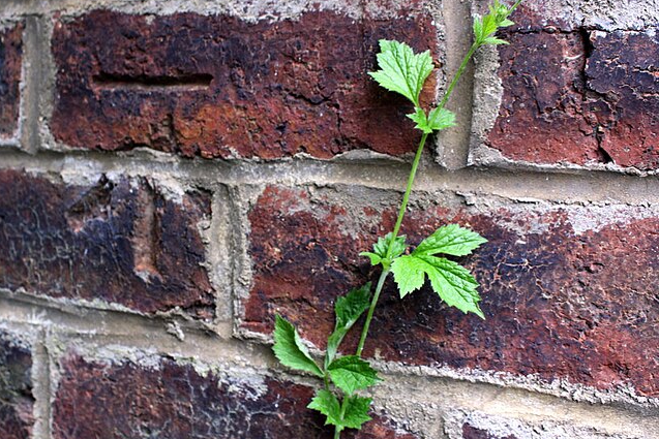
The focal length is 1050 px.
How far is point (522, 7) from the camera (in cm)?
46.5
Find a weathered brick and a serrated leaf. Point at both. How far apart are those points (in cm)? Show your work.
Weathered brick: at (240, 75), depth ~ 51.4 cm
Serrated leaf: at (439, 280), depth ~ 47.3 cm
Difference across the image ~ 13.2 cm
Depth difference = 51.4 - 47.3 = 4.1 cm
Distance = sqrt(difference across the image**2 + depth difference**2) = sqrt(13.2**2 + 4.1**2) = 13.8 cm
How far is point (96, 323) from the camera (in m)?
0.568
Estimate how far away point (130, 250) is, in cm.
54.8
